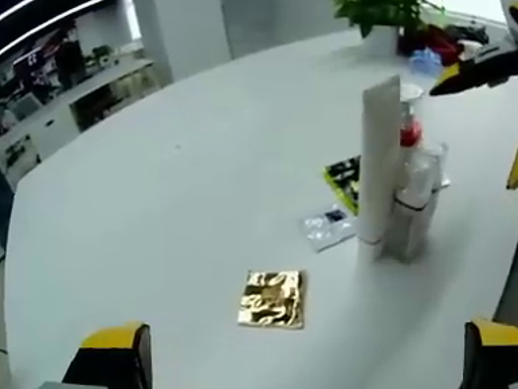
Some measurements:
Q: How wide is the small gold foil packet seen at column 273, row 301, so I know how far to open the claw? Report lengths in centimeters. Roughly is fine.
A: roughly 6 cm
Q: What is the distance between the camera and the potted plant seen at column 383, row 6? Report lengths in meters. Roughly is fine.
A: The camera is 0.74 m from the potted plant seen at column 383, row 6.
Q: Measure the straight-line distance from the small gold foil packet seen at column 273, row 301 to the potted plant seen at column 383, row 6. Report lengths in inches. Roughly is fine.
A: roughly 37 in
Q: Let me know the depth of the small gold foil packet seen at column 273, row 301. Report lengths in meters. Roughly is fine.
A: Estimated at 0.27 m.
